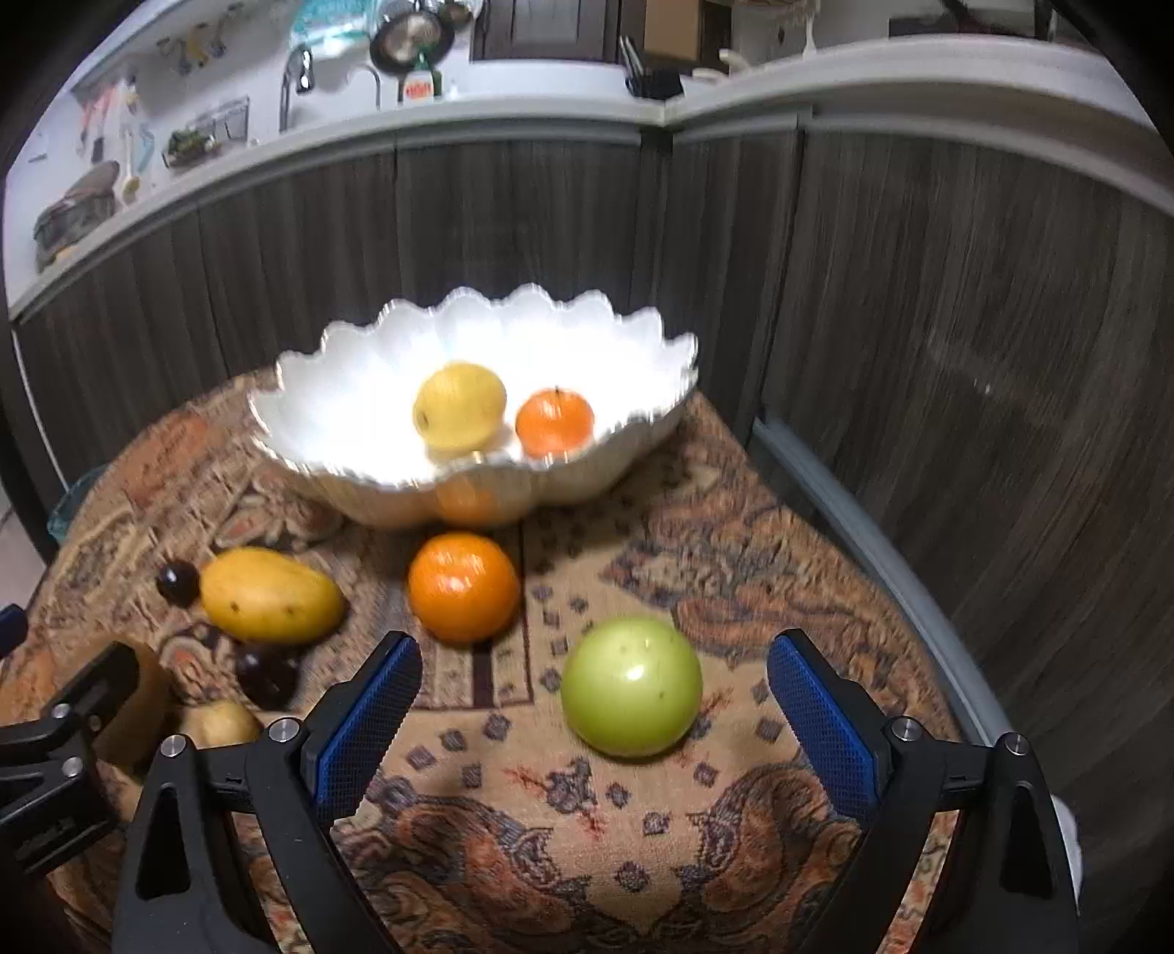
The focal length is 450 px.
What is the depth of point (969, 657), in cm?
21.3
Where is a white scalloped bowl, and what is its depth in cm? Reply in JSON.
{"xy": [344, 478], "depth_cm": 15.5}
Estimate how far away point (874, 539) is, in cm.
31.5
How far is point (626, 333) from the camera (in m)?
0.327
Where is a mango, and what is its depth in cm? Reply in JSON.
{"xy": [271, 596], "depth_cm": 15.0}
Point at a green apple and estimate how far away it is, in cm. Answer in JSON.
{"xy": [630, 686], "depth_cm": 12.6}
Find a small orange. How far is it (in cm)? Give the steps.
Pixel: (555, 422)
Opposite edges: (518, 437), (591, 409)
Size in pixels = √((591 - 518)² + (437 - 409)²) = 78 px
Real size ≈ 4.6 cm
Depth = focal length × real size / size in pixels = 450 × 4.6 / 78 = 26.5 cm
